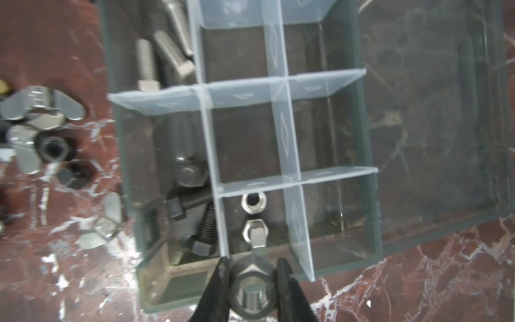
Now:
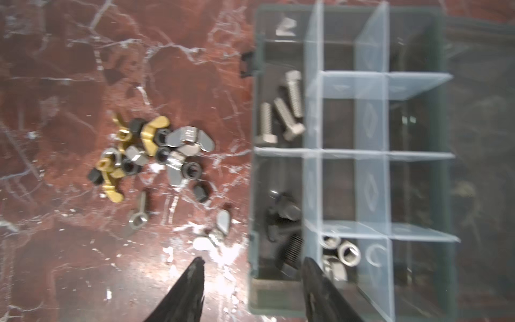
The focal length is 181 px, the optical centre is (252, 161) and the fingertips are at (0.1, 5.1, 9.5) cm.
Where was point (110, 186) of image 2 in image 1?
out of view
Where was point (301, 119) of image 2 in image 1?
[192, 56]
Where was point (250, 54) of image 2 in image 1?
out of view
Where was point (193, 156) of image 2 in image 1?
[56, 130]
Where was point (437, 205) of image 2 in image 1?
[358, 137]
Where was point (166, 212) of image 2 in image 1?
[36, 212]
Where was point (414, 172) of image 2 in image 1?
[338, 107]
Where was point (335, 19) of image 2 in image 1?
out of view
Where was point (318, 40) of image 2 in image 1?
out of view
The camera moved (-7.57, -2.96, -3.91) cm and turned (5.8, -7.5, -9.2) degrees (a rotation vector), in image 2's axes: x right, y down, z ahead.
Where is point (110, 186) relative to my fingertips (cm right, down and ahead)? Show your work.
In image 1: out of view, so can't triangulate
Estimated depth ≈ 21.8 cm
Right of the camera ≈ -17.1 cm
Down from the camera ≈ 2.7 cm
Offset = (right, down, depth) − fingertips = (-17.1, 2.7, 21.8) − (0.1, 5.1, 9.5) = (-17.2, -2.4, 12.3) cm
Between the fingers? no
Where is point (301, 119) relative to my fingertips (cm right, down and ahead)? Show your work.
In image 1: (192, 56)
Lens distortion: small
With the camera's turn undone = (192, 56) rotated by (-5.8, 7.5, 9.2) degrees = (234, 76)
Disparity in x = 234 − 301 = -67 px
Pixels from centre = 234 − 252 = -18 px
Depth = (focal length × move right − pixels from centre × move ahead) / disparity = (181 × (-7.57) − (-18) × (-3.91)) / (-67) = (-1370.17 − 70.38) / (-67) = -1440.55 / (-67) = 21.5 cm
Right of the camera ≈ 5.8 cm
Down from the camera ≈ -4.6 cm
Offset = (right, down, depth) − fingertips = (5.8, -4.6, 21.5) − (0.1, 5.1, 9.5) = (5.7, -9.7, 12.0) cm
Between the fingers? no
